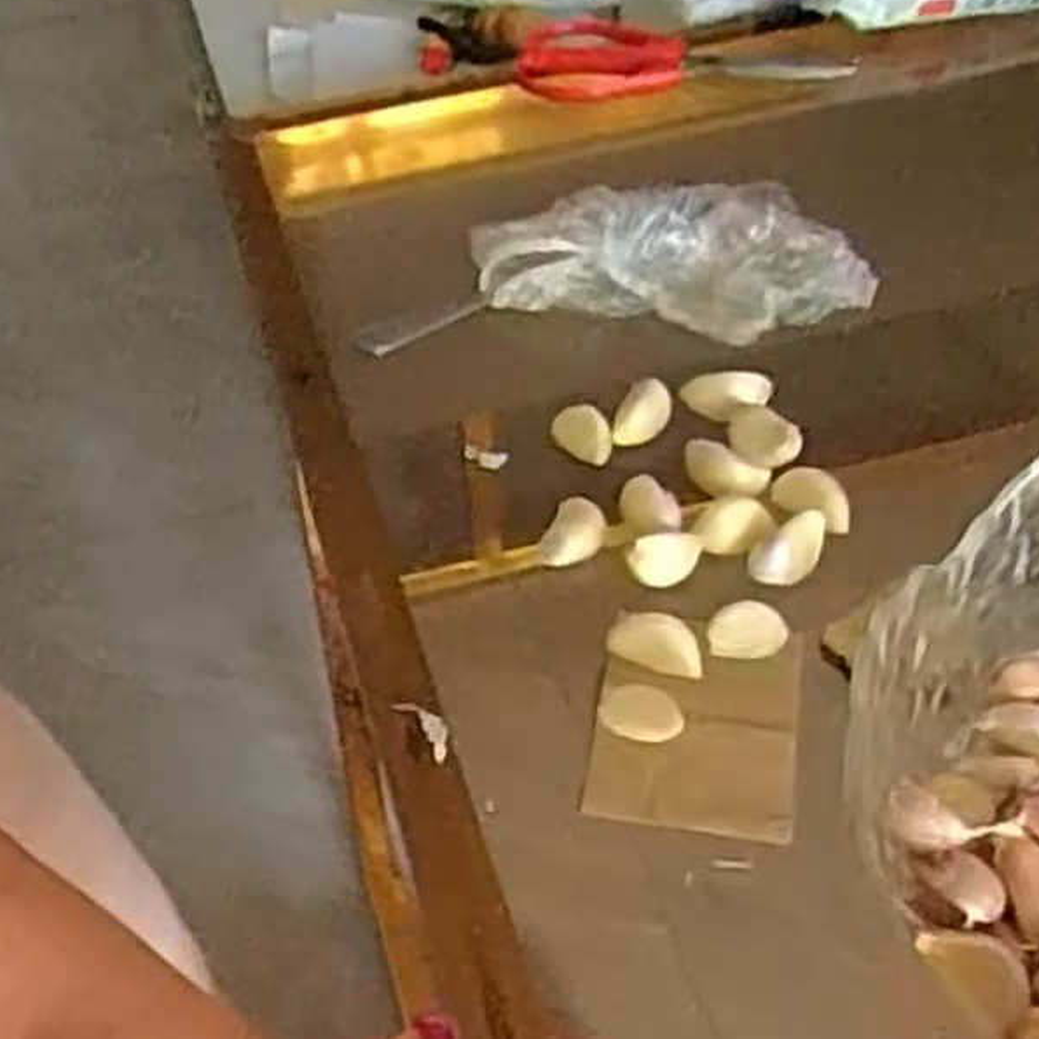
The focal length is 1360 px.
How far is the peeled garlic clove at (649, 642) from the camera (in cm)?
40.6
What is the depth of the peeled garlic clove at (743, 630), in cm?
41.0
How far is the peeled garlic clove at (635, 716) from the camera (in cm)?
39.2
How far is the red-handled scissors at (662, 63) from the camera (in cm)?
71.1
